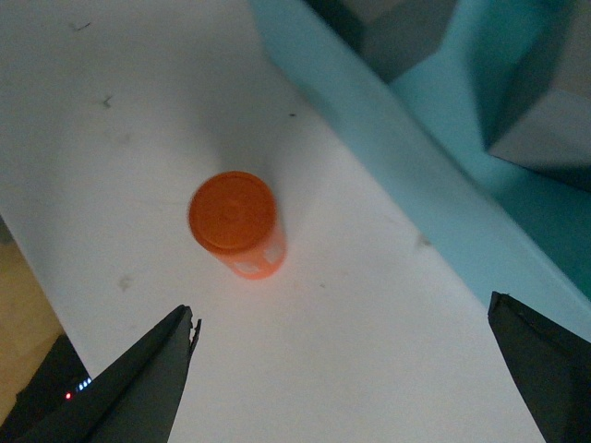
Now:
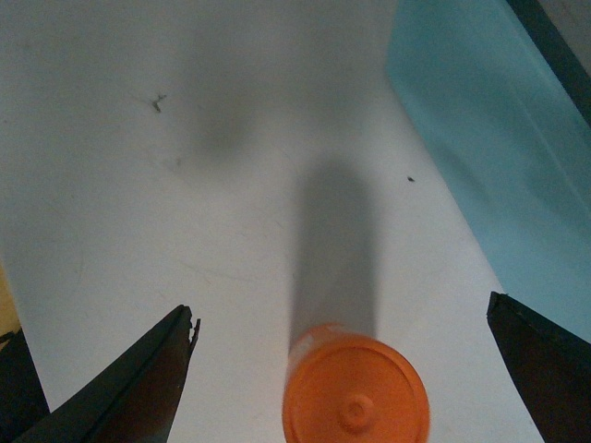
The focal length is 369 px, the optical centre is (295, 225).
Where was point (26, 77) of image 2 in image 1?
[12, 103]
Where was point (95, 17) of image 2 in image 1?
[54, 54]
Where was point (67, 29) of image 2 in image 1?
[36, 65]
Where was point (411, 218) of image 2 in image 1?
[297, 140]
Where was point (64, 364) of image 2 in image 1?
[67, 284]
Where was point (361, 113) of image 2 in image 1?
[250, 80]
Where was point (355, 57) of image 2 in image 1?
[240, 45]
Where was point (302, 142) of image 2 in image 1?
[212, 106]
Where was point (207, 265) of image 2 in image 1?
[158, 198]
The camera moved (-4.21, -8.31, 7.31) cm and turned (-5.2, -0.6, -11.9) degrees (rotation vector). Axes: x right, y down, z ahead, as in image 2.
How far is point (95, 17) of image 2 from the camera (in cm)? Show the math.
Match in image 1: (54, 54)
Lens distortion: small
With the camera's turn undone = (54, 54) rotated by (5.2, 0.6, 11.9) degrees = (92, -36)
Shift in y = -36 − 17 = -53 px
Pixels from centre = -36 − 225 = -261 px
Depth = (focal length × move down − pixels from centre × move ahead) / shift = (369 × (-8.31) − (-261) × 7.31) / (-53) = (-3066.39 − (-1907.91)) / (-53) = -1158.48 / (-53) = 21.9 cm
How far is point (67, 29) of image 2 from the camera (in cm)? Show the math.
Match in image 1: (36, 65)
Lens distortion: small
With the camera's turn undone = (36, 65) rotated by (5.2, 0.6, 11.9) degrees = (72, -28)
Shift in y = -28 − 29 = -57 px
Pixels from centre = -28 − 225 = -253 px
Depth = (focal length × move down − pixels from centre × move ahead) / shift = (369 × (-8.31) − (-253) × 7.31) / (-57) = (-3066.39 − (-1849.43)) / (-57) = -1216.96 / (-57) = 21.4 cm
